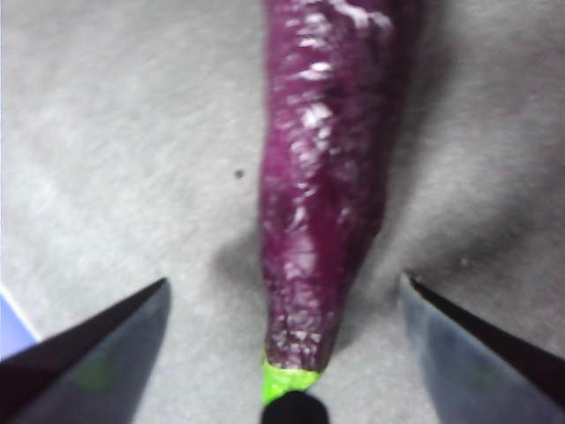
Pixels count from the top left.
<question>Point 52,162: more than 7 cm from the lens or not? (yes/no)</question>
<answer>yes</answer>
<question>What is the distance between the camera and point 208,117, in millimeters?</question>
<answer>136 mm</answer>
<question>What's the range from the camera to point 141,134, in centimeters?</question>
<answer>14.3 cm</answer>
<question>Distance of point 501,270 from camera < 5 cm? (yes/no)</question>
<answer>no</answer>
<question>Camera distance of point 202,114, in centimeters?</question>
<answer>13.7 cm</answer>
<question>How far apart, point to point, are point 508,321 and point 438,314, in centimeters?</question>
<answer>3.4 cm</answer>
